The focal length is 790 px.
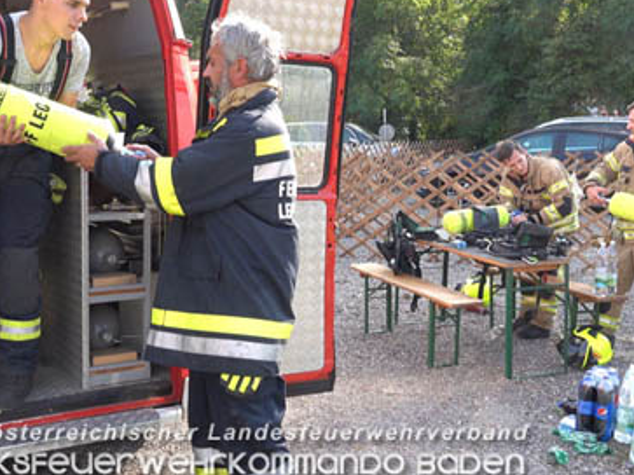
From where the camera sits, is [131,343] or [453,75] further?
[453,75]

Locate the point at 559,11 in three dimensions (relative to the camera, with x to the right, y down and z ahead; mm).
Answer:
(6527, -6102, 21634)

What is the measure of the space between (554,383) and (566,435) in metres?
1.10

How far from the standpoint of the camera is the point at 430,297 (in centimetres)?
571

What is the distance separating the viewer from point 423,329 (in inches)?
286

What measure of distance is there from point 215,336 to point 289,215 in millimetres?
489

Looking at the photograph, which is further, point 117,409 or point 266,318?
point 117,409

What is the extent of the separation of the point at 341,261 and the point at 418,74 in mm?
15609

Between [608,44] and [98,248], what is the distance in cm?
1900

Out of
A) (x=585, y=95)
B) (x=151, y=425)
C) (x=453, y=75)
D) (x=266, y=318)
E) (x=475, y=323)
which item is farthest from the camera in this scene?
(x=453, y=75)

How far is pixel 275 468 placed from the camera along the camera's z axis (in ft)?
9.05

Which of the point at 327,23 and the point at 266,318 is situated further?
the point at 327,23

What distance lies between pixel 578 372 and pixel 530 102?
16.8 meters

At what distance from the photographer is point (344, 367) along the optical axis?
607 centimetres

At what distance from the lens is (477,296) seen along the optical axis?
7.19m

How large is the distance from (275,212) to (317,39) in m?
1.41

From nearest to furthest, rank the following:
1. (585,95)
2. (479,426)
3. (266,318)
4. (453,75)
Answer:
(266,318) → (479,426) → (585,95) → (453,75)

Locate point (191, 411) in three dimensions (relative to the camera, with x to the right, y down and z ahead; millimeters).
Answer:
(-462, 637, 2890)

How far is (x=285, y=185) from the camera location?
2.74m

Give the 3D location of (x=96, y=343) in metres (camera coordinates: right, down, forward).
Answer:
(-1.07, 0.51, 3.80)

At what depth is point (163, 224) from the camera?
3.90 m

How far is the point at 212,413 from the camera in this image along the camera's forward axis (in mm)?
2809

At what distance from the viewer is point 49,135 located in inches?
111
